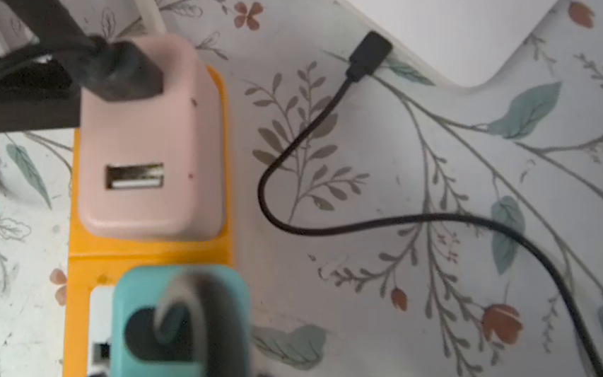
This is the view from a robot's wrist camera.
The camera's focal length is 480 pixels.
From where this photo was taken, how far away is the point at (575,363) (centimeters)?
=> 17.6 centimeters.
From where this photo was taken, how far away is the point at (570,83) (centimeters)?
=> 18.9 centimeters.
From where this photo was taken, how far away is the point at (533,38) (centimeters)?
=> 19.0 centimeters.
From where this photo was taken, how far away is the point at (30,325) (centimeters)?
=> 15.5 centimeters.
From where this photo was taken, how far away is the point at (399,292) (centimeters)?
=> 17.2 centimeters.
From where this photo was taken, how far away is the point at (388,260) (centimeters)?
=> 17.3 centimeters.
